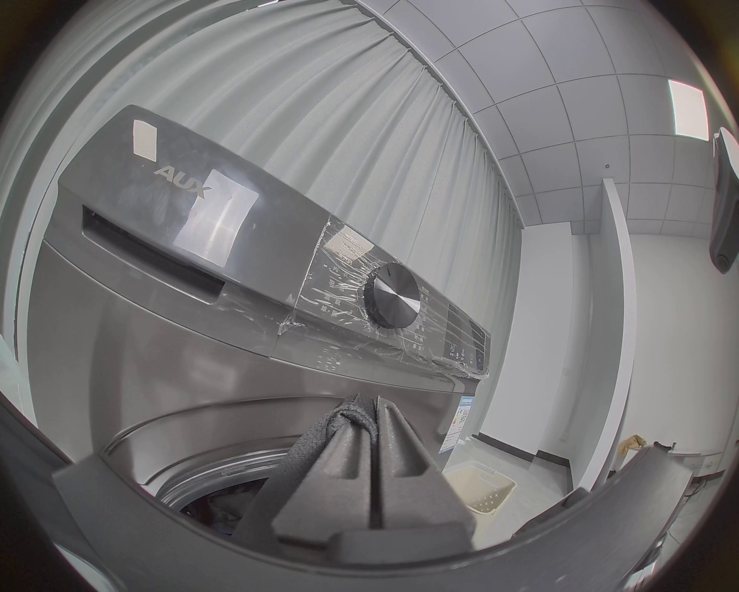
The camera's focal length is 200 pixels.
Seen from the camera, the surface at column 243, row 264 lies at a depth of 11 centimeters.
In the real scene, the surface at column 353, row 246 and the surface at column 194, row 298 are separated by 13 centimeters, point to point.
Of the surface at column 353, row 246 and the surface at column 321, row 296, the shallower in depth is the surface at column 321, row 296.
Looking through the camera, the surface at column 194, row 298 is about 10 centimeters away.
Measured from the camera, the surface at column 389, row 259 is 20 centimeters away.
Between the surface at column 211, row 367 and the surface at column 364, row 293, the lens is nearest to the surface at column 211, row 367.
